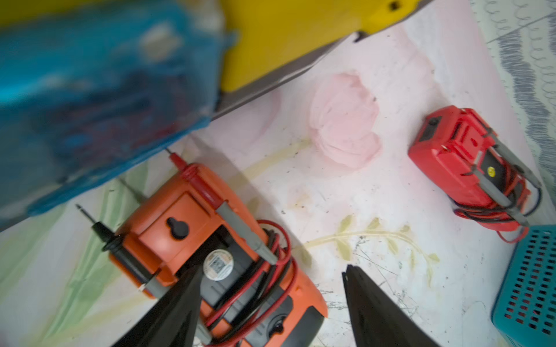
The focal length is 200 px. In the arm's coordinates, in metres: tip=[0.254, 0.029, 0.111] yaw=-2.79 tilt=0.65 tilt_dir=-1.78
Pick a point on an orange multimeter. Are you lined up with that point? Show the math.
Orange multimeter: pixel (193, 228)
Going straight down, the gripper lands at: (250, 249)
Offset right in the picture: about -0.038 m
Offset up in the picture: about 0.014 m
Picture right, in the arm's axes = (cos(yaw), sin(yaw)) = (cos(-2.79), sin(-2.79)) = (-0.939, -0.344)
Picture up, in the arm's axes = (-sin(yaw), cos(yaw)) = (0.344, -0.939)
Move = offset right * picture right + offset up * picture up = -0.038 * (-0.939, -0.344) + 0.014 * (0.344, -0.939) = (0.040, 0.000) m
Goal = tip + move = (0.254, 0.029) + (0.040, 0.000) = (0.294, 0.029) m
Length of the move = sqrt(0.040^2 + 0.000^2) = 0.040 m
Lined up (within 0.02 m)? 0.040 >= 0.02, so no
